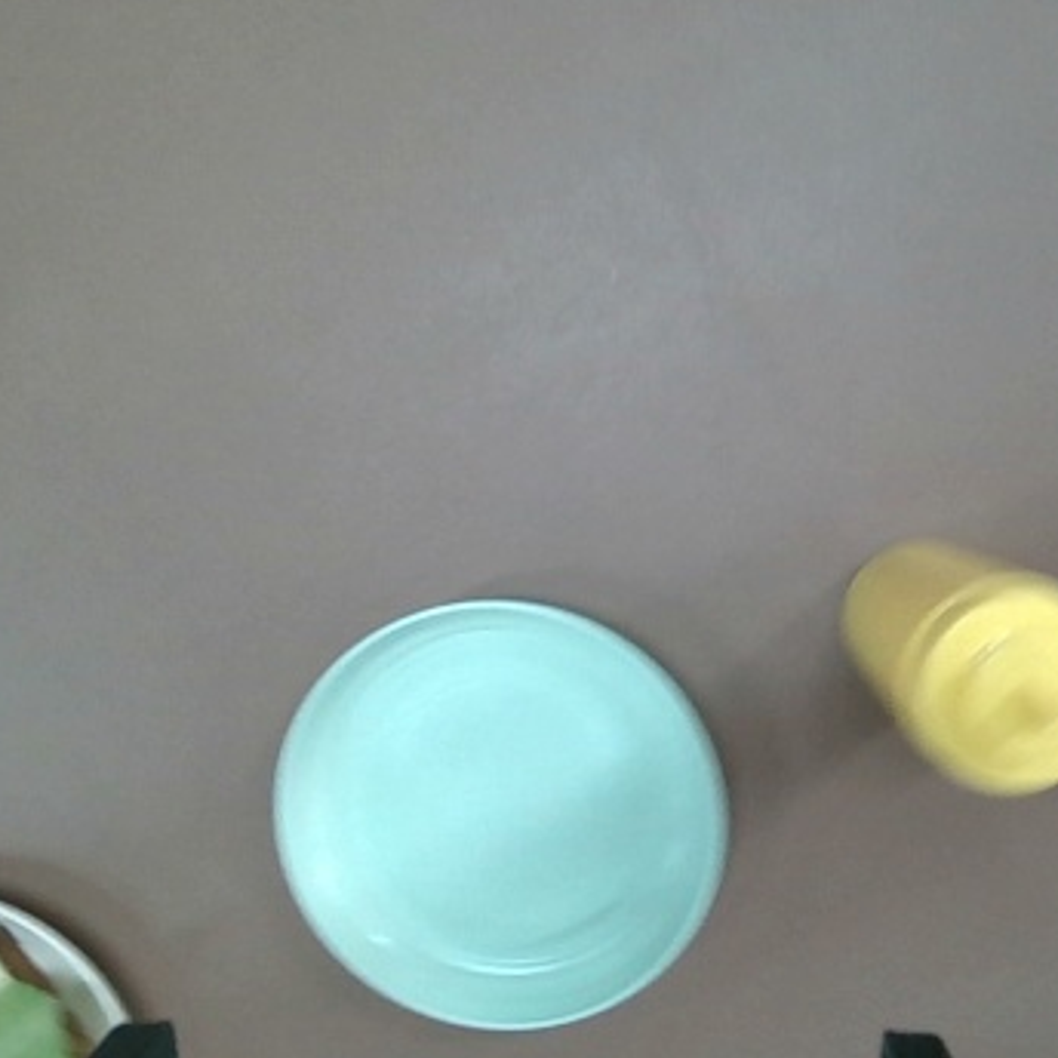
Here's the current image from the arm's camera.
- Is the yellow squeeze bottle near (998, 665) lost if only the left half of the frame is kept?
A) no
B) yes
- B
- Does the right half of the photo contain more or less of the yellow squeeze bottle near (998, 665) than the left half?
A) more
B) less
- A
